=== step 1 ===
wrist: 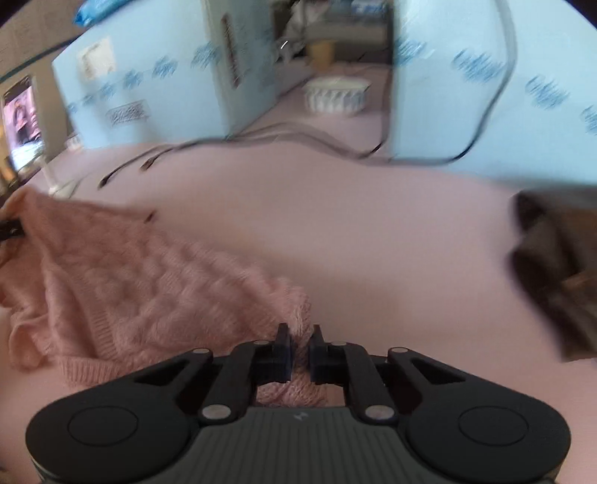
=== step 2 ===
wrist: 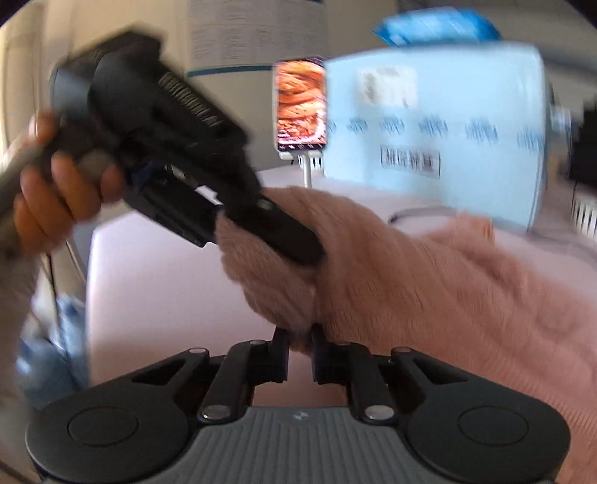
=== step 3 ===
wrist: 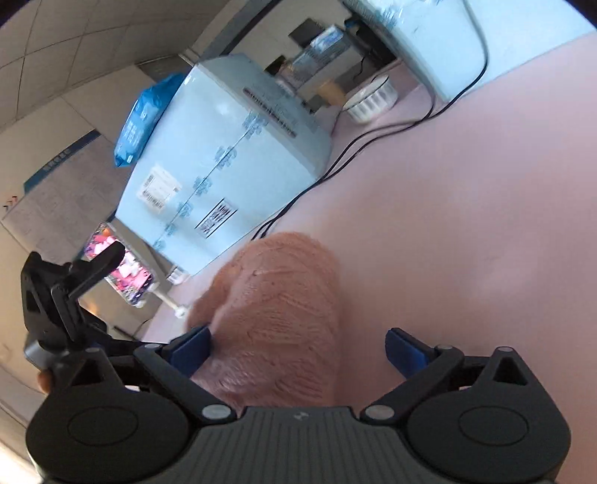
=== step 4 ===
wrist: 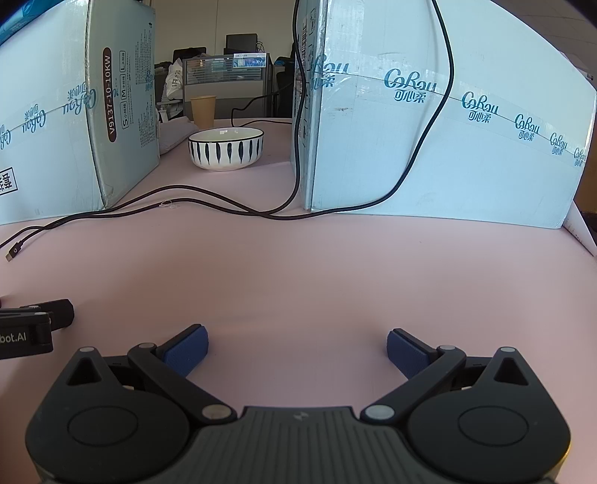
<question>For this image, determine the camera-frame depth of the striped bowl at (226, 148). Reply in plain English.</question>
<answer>The depth is 31.8 cm.</answer>
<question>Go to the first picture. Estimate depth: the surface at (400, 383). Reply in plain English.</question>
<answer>The surface at (400, 383) sits about 7.5 cm away.</answer>
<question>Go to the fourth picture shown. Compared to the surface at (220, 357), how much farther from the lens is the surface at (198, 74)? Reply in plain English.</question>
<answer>That's about 137.4 cm.</answer>
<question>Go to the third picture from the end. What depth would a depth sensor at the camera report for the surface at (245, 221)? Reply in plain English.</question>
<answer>The depth is 12.8 cm.</answer>
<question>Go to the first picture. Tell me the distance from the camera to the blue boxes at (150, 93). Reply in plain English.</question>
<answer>I'd say 33.4 cm.</answer>
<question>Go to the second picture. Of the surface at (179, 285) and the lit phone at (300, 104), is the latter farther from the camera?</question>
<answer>yes</answer>
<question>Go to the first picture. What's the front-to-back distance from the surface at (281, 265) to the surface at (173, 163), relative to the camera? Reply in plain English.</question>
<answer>by 13.1 cm</answer>
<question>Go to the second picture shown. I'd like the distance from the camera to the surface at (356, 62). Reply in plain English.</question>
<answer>Close to 41.6 cm.</answer>
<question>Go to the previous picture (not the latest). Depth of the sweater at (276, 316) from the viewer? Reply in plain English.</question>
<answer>Somewhere near 13.2 cm.</answer>
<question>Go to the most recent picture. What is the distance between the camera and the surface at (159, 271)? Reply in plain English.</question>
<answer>The depth is 18.6 cm.</answer>
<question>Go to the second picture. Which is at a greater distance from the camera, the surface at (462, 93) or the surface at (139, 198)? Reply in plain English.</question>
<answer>That would be the surface at (462, 93).</answer>
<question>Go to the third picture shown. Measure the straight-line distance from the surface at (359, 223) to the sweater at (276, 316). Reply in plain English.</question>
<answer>Just about 16.3 cm.</answer>
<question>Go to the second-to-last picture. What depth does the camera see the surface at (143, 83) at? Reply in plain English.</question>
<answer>The depth is 204.5 cm.</answer>
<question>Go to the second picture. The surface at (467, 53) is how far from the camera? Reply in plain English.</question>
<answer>Roughly 26.0 cm from the viewpoint.</answer>
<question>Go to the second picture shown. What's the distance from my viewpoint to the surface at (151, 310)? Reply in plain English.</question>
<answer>Maybe 23.7 cm.</answer>
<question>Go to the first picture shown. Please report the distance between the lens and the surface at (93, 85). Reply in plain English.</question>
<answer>I'd say 33.3 cm.</answer>
